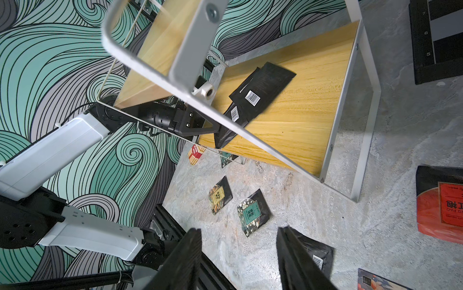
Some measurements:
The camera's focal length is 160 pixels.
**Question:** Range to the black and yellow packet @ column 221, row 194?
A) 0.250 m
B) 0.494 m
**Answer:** B) 0.494 m

